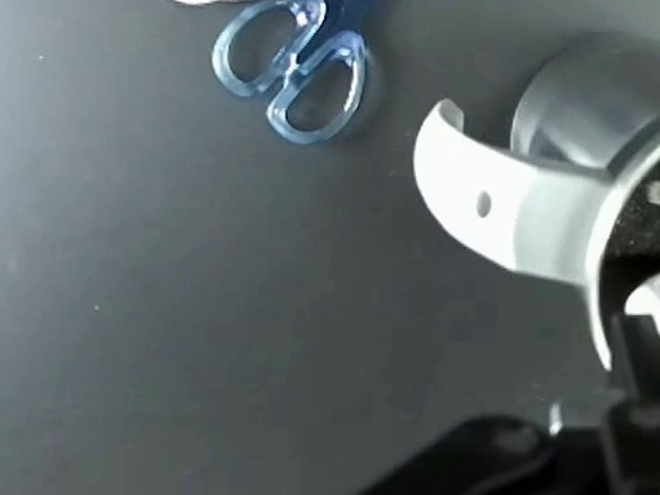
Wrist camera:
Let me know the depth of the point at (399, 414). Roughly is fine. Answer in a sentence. Judging by eye, the point at (399, 414) is 464 millimeters from the camera.
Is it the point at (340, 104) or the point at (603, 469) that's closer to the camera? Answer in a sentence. Looking at the point at (340, 104) and the point at (603, 469), the camera sits closer to the point at (603, 469).
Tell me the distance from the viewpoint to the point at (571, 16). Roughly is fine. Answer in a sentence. The camera sees the point at (571, 16) at a depth of 415 millimeters.
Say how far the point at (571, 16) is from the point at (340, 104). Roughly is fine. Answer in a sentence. The segment joining the point at (571, 16) and the point at (340, 104) has a length of 111 millimeters.
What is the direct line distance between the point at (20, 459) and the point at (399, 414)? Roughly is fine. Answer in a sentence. The point at (20, 459) and the point at (399, 414) are 183 millimeters apart.
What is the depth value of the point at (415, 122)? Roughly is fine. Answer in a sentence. Relative to the camera, the point at (415, 122) sits at a depth of 434 millimeters.
